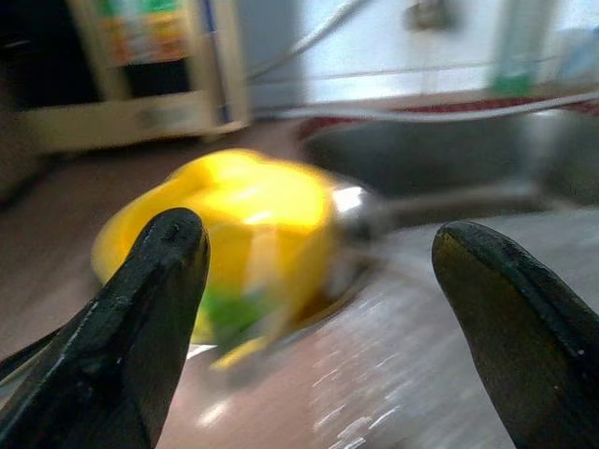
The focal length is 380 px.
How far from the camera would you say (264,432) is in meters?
0.152

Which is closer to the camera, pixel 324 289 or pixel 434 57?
pixel 324 289

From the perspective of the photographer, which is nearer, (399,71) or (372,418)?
(372,418)

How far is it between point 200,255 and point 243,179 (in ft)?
0.495

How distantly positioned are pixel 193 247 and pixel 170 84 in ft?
1.131

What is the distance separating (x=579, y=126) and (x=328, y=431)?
22.02 inches

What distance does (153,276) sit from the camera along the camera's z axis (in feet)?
0.233

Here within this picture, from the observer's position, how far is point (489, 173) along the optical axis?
58.4 centimetres

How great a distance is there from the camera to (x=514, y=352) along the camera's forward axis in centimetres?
7.2

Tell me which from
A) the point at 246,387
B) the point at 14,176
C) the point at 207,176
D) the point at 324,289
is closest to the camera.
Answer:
the point at 246,387

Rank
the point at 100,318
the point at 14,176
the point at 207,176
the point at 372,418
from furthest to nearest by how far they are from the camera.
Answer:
the point at 14,176, the point at 207,176, the point at 372,418, the point at 100,318

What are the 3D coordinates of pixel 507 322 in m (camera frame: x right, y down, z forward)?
(0.040, 0.019, 0.074)

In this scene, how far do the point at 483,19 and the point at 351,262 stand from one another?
540 millimetres

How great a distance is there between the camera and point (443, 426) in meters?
0.136

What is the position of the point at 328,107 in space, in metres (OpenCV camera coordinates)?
(0.037, -0.176, 0.568)

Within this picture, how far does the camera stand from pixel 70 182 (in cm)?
37.5

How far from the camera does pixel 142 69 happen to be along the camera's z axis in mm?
368

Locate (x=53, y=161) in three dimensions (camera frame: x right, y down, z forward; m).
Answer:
(-0.271, -0.068, 0.405)

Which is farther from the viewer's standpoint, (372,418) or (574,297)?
(372,418)

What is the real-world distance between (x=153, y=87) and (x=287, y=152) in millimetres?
151

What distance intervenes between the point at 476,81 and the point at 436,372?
0.587 meters

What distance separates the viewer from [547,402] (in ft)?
0.209

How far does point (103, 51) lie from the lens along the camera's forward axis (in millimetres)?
353
